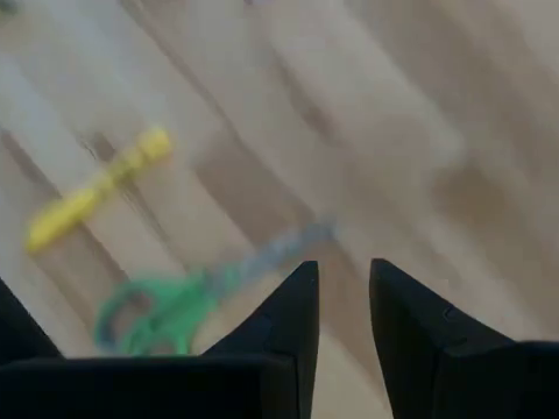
<question>is pixel (438, 113) more distant from the lens than the green scissors at (178, 299)</question>
<answer>no</answer>
<question>Say how far pixel (87, 270) is from the green scissors at (178, 299). Tell me briefly.</question>
<answer>Just about 7.3cm.</answer>
<question>Please determine whether pixel (132, 311) is closer to the camera than pixel (301, 204).</question>
<answer>no</answer>
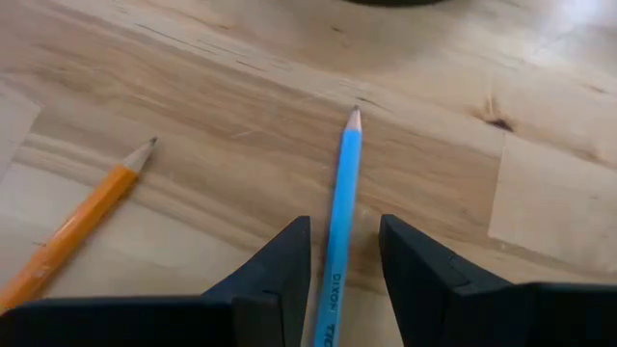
<question>Say how far the blue pencil at (346, 164) is from pixel (434, 266). Tell me briefly.</question>
<answer>Just about 5.6cm.</answer>
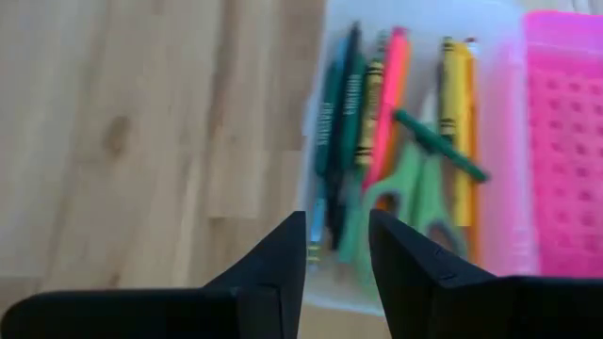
<question>Say how far the school supplies at (396, 141) is from pixel (242, 115). Tell me briefly.</question>
<answer>Just about 11.2cm.</answer>
